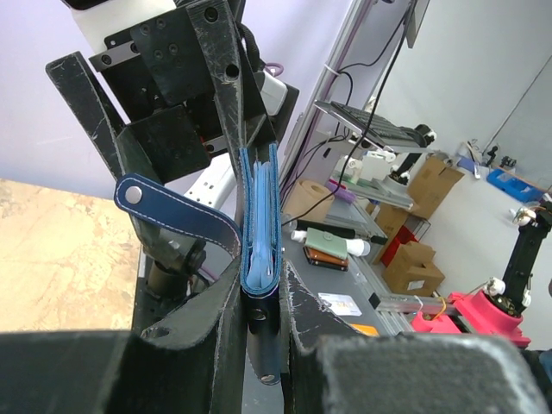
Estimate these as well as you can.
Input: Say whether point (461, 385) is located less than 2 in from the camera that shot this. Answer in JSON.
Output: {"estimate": true}
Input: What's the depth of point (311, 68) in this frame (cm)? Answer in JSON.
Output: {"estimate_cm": 72.0}
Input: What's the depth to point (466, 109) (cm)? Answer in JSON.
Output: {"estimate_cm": 258.8}
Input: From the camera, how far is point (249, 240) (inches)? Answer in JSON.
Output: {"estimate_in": 4.7}
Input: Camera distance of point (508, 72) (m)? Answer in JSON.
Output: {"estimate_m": 2.489}
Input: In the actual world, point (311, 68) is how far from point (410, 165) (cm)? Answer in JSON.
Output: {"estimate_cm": 93.0}
